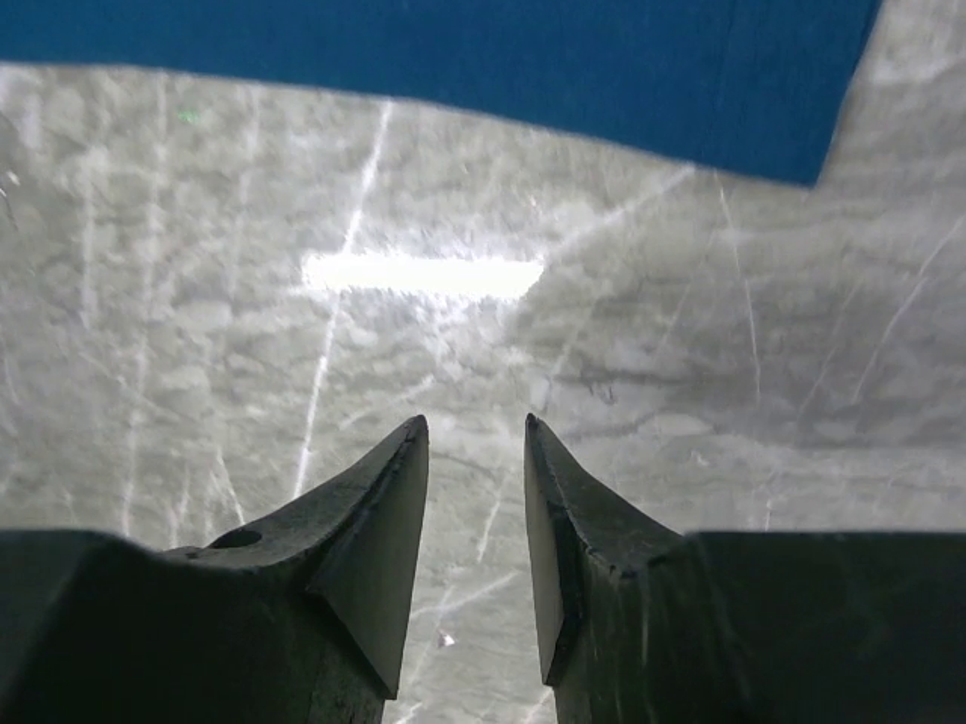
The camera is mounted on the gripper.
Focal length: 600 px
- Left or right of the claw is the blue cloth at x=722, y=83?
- I'm going with right.
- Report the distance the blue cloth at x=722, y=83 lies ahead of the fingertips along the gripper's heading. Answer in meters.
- About 0.054 meters.
